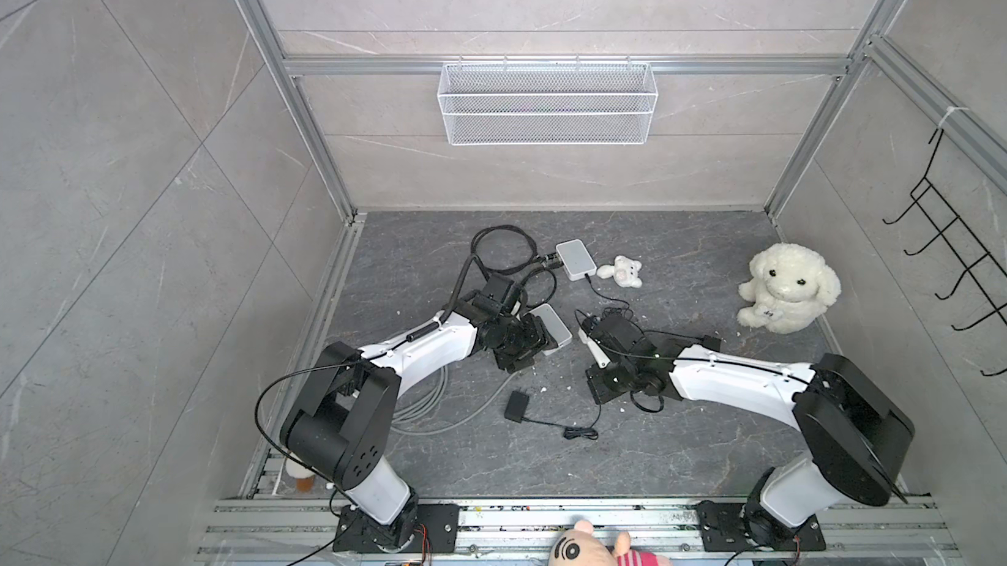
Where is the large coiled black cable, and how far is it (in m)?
(488, 229), 1.173 m
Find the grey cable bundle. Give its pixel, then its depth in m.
(445, 376), 0.913 m
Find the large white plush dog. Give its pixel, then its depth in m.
(788, 290), 0.869 m
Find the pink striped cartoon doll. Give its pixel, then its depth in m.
(585, 556), 0.659 m
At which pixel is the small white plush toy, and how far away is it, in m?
(624, 271), 1.052 m
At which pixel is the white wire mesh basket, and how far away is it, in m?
(581, 108), 0.962 m
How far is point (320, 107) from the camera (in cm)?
103.8
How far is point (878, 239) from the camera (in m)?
0.921
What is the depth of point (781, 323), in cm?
97.1
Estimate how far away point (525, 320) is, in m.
0.821
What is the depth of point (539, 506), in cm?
78.2
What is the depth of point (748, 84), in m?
0.997
